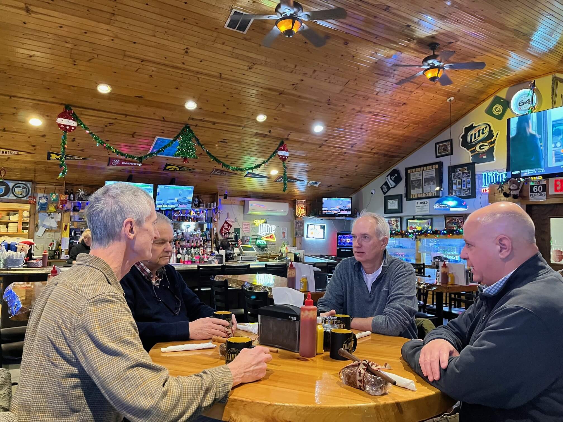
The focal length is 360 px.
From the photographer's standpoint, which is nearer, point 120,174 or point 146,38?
point 146,38

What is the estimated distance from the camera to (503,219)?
1.44 meters

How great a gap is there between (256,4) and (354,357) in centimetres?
453

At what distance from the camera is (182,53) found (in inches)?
206

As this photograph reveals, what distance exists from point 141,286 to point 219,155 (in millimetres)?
6076

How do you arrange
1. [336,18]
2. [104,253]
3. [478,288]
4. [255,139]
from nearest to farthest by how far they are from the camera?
[104,253], [478,288], [336,18], [255,139]

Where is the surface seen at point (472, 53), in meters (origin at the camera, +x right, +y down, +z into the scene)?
(3.09, -2.55, 5.88)

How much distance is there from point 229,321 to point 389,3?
14.6 feet

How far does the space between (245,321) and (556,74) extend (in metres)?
6.86

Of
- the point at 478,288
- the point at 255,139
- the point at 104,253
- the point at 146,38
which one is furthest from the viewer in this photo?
the point at 255,139

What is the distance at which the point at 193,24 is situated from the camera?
477cm

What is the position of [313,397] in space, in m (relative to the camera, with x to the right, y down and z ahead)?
(0.10, 0.60, 1.17)

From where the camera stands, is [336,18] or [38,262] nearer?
[336,18]

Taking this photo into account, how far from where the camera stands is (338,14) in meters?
3.74

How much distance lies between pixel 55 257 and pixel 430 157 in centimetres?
872

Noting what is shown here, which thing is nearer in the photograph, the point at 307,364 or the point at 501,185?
the point at 307,364

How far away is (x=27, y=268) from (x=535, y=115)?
862 cm

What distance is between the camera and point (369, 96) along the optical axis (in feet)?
22.3

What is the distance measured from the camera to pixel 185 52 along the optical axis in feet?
17.1

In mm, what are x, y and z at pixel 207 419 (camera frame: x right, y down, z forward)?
(-341, 966, 1680)

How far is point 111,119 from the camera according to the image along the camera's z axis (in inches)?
248

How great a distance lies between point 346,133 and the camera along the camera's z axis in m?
7.93

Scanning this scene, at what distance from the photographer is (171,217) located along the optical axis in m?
8.62
